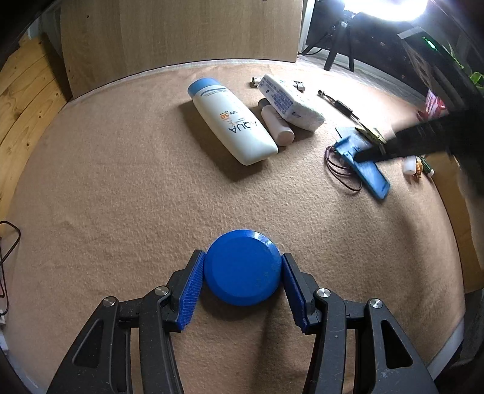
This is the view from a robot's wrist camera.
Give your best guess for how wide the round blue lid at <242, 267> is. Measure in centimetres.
Approx. 4.8 centimetres
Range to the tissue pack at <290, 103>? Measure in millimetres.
Approx. 155 millimetres
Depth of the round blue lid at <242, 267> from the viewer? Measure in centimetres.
Approx. 10.8 centimetres
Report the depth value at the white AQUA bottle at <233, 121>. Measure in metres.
Approx. 0.156 metres
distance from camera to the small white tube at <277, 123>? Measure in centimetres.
Approx. 16.8 centimetres
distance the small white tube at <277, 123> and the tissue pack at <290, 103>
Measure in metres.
Approx. 0.025 metres
